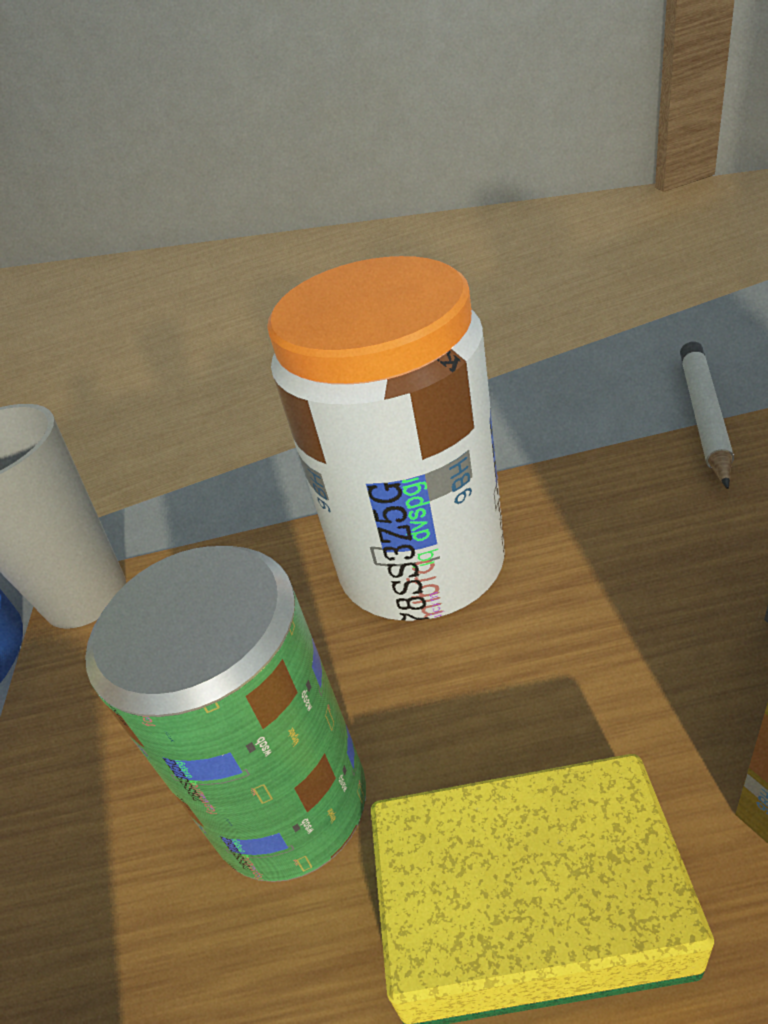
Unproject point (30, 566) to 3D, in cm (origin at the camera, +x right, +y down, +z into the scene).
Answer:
(-17.7, 2.7, 36.5)

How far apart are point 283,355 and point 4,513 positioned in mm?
161

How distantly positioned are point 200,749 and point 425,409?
0.14m

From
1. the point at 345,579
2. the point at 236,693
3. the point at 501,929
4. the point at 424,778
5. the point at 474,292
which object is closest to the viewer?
the point at 236,693

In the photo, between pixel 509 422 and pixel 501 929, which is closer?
pixel 501 929

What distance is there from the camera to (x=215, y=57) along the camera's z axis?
2669mm

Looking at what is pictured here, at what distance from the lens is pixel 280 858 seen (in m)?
0.26

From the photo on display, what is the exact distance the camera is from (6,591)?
439mm

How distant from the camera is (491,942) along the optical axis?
0.22 metres

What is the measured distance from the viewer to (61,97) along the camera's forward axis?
2842mm

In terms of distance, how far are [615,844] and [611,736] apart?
0.218 feet

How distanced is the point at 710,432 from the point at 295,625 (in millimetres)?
291

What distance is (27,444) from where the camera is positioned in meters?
0.39

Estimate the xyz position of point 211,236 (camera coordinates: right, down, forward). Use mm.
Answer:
(-743, -1186, 3140)

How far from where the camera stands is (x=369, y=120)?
2.74 m

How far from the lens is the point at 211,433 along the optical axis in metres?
2.00

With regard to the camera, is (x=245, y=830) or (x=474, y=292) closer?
(x=245, y=830)

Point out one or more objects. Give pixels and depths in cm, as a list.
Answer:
- marker (707, 412): 42.1 cm
- can (232, 707): 20.7 cm
